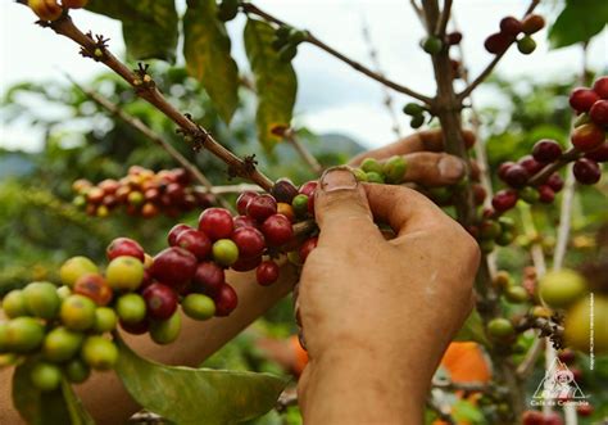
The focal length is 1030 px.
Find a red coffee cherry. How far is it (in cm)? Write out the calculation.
Position in the image: (173, 266)
Opposite edges: (150, 270), (196, 262)
Apparent size = √((196 - 150)² + (270 - 262)²) = 47 px
Physical size ≈ 1.6 cm
Depth = focal length · physical size / apparent size = 1030 · 1.6 / 47 = 35.1 cm
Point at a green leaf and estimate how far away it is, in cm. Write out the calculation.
Position in the image: (270, 81)
Opposite edges: (259, 21), (278, 140)
Apparent size = √((278 - 259)² + (140 - 21)²) = 121 px
Physical size ≈ 6.5 cm
Depth = focal length · physical size / apparent size = 1030 · 6.5 / 121 = 55.3 cm
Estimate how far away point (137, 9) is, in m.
0.499
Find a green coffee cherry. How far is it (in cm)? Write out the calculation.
Position in the image: (62, 344)
Opposite edges: (42, 352), (81, 335)
Apparent size = √((81 - 42)² + (352 - 335)²) = 43 px
Physical size ≈ 1.4 cm
Depth = focal length · physical size / apparent size = 1030 · 1.4 / 43 = 33.5 cm
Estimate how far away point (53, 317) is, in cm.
33.8
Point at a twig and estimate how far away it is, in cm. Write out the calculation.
Position in the image: (158, 99)
Opposite edges: (58, 19), (268, 189)
Apparent size = √((268 - 58)² + (189 - 19)²) = 270 px
Physical size ≈ 10.5 cm
Depth = focal length · physical size / apparent size = 1030 · 10.5 / 270 = 40.1 cm
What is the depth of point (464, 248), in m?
0.393
